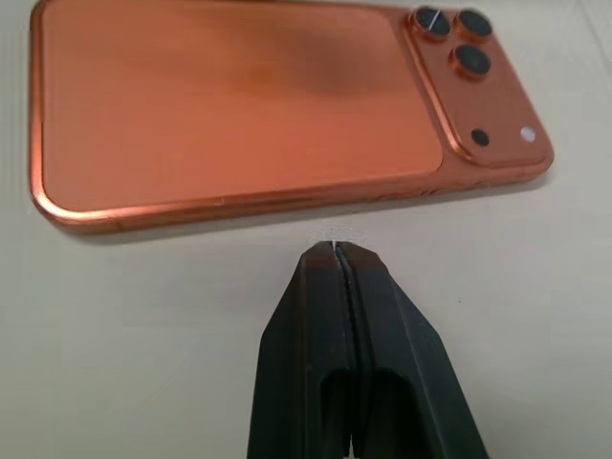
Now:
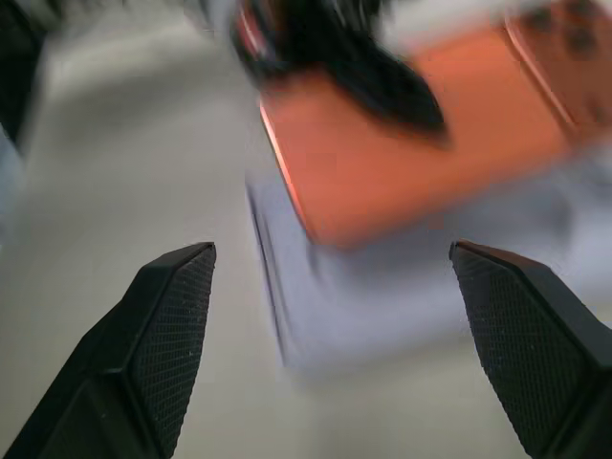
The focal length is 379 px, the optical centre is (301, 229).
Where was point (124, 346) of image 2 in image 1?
on the gripper
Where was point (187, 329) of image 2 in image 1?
on the gripper
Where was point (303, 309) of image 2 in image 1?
out of view
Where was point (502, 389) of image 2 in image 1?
on the gripper
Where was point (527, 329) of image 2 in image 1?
on the gripper
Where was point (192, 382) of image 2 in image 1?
on the gripper
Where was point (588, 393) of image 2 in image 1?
on the gripper
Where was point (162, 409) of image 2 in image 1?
on the gripper
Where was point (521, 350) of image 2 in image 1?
on the gripper
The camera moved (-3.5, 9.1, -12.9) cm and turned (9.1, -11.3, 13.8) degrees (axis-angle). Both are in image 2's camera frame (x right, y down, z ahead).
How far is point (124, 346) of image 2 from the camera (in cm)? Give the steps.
Same point in image 1: it moves with the camera, so can't triangulate
Depth by eye ≈ 5.8 cm
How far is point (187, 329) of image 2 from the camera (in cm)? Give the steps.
Same point in image 1: it moves with the camera, so can't triangulate
Depth by eye ≈ 7.8 cm
